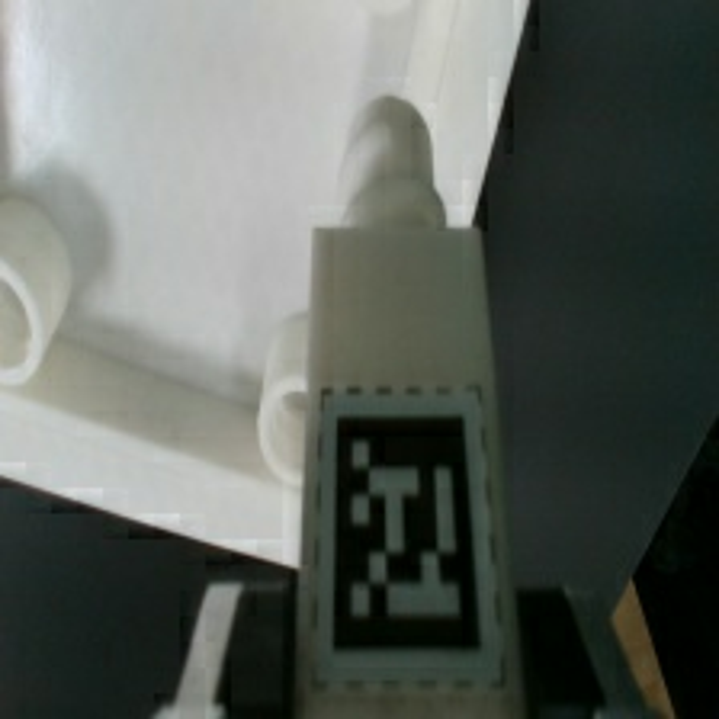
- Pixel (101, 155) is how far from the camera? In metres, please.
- 0.189 m
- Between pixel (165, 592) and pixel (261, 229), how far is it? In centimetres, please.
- 13.3 cm
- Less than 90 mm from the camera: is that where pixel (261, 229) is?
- No
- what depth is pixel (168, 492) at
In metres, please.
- 0.206 m
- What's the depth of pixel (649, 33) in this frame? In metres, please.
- 0.183 m
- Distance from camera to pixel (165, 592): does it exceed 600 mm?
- No
